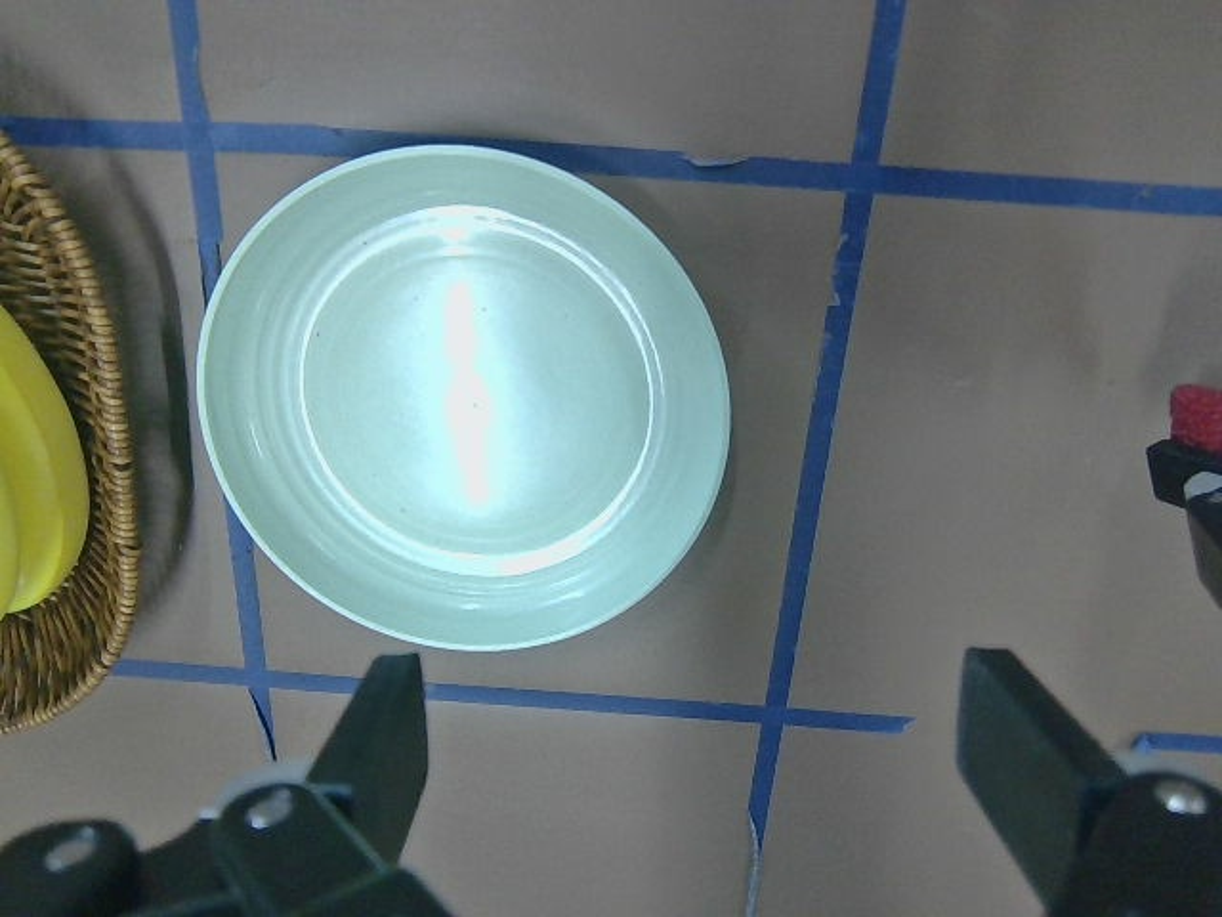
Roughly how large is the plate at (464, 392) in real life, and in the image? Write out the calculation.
Physical span: about 19.5 cm
Edges: (199, 397), (728, 397)
Apparent span = 728 - 199 = 529 px
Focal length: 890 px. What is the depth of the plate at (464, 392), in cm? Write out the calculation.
Distance from the camera = focal length * physical span / apparent span = 890 * 19.5 / 529 = 32.8 cm
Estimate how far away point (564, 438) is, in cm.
35.2
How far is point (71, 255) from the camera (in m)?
0.30
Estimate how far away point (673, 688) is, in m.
0.40
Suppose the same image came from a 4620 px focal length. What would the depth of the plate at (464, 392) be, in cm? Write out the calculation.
Distance from the camera = focal length * physical span / apparent span = 4620 * 19.5 / 529 = 170.3 cm
